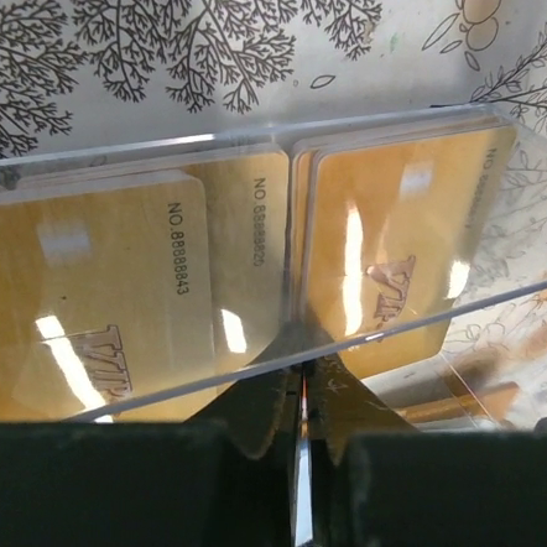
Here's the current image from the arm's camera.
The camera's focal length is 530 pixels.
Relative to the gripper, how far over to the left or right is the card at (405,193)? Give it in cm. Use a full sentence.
In the left-right direction, the card at (405,193) is displaced from the claw by 2.6 centimetres to the right.
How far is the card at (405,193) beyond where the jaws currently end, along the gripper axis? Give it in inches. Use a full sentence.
Along the tool axis, the card at (405,193) sits beyond the tool tip by 0.7 inches.
